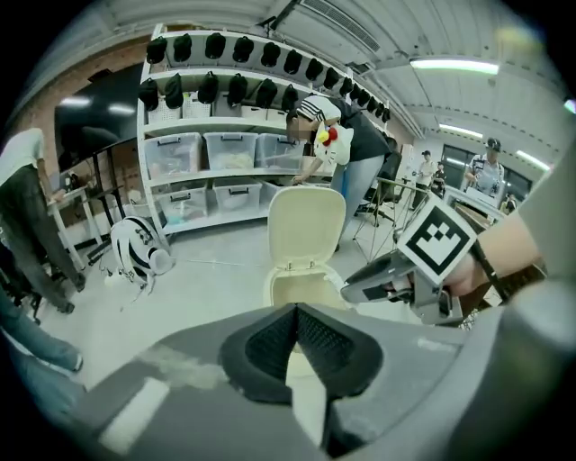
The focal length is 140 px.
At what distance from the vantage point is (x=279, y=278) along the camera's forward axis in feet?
1.25

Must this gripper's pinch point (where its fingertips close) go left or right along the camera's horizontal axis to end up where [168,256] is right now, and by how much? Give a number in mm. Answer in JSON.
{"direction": "left", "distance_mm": 921}

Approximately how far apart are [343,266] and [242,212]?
103.3 cm

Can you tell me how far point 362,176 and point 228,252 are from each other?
1111 mm

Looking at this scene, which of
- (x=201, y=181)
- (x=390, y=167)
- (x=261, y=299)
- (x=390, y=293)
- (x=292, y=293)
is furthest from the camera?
(x=390, y=167)

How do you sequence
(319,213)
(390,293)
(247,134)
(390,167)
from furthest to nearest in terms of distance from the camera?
(390,167) → (247,134) → (319,213) → (390,293)

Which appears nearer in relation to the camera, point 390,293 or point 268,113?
point 390,293

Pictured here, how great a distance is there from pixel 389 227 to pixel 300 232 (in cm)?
197.9

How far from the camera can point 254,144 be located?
3.204 ft

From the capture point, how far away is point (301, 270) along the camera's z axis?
400 mm

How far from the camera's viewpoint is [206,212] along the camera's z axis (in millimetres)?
1144

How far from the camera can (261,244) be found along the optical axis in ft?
3.89

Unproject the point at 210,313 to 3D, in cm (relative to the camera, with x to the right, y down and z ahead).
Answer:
(-44.6, 41.8, 60.7)

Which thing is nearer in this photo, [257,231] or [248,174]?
[248,174]

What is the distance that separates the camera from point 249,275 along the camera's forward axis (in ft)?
2.88

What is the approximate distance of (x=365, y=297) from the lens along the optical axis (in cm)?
16.7

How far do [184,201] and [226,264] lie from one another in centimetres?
65.5

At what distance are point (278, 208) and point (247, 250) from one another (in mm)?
901

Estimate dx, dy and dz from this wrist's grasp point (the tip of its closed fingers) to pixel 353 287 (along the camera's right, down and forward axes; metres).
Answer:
(0.082, 0.023, 0.075)

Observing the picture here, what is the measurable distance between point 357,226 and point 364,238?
30.4cm

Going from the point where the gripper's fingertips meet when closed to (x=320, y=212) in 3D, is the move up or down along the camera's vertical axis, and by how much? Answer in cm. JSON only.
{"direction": "up", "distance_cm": 11.0}

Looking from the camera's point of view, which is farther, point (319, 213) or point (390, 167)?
point (390, 167)

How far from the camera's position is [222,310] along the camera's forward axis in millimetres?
639

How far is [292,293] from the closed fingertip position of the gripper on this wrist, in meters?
0.34

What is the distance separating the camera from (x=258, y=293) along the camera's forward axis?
29.87 inches

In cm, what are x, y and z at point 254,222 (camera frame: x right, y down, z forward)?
(-44.6, -15.7, 153.1)

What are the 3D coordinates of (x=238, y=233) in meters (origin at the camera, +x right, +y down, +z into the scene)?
(-0.548, -0.027, 1.301)
